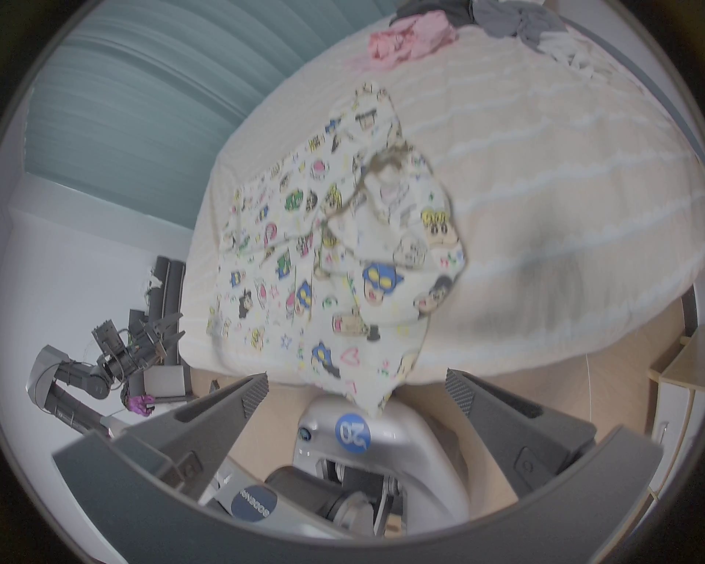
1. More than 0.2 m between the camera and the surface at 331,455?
Yes
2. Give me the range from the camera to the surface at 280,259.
0.330 m
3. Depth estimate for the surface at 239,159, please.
0.669 m
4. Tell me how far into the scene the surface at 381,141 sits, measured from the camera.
0.256 m
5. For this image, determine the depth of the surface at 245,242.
0.418 m
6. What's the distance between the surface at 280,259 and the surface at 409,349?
0.262 m
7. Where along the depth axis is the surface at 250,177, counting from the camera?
0.520 m
